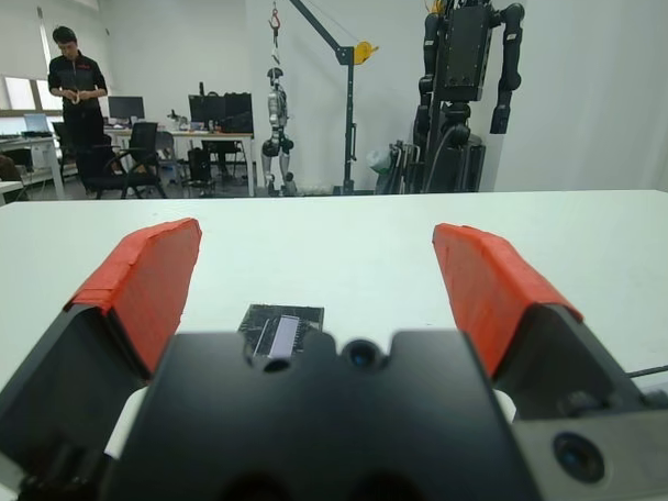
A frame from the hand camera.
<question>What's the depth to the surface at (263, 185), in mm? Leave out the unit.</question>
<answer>3175</answer>
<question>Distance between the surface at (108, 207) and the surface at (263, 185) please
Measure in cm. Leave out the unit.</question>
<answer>269.4</answer>
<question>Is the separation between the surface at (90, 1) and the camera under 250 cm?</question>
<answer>no</answer>
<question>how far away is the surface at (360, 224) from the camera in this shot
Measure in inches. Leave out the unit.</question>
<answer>19.7</answer>
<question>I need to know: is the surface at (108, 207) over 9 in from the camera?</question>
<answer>yes</answer>
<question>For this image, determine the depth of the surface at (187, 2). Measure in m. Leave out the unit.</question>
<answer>3.295</answer>
